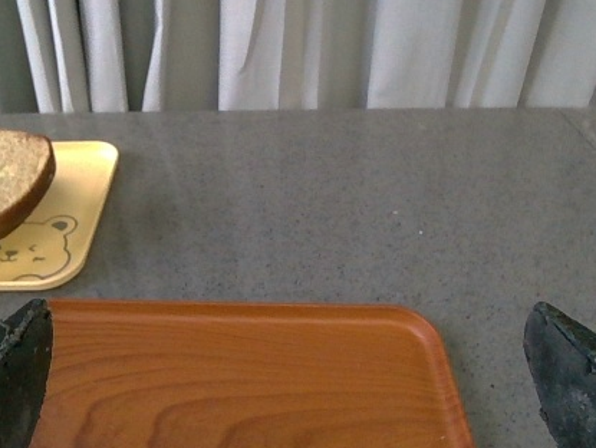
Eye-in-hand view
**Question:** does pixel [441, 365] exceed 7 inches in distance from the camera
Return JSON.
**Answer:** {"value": true}

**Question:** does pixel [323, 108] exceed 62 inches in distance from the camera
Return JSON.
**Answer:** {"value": false}

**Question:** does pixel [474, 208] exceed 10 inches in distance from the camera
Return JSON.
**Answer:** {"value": true}

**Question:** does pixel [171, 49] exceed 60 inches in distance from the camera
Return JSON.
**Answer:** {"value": false}

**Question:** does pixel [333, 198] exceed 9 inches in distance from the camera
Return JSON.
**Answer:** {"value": true}

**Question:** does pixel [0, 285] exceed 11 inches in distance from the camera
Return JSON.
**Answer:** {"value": true}

